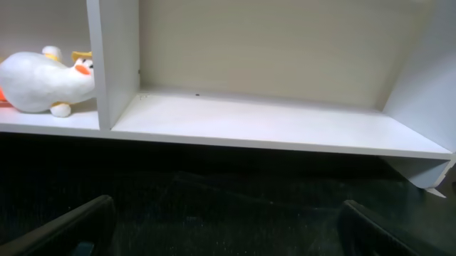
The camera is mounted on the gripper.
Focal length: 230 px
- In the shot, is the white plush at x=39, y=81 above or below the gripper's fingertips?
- Above
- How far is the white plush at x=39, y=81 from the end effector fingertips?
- Approx. 30.9 cm
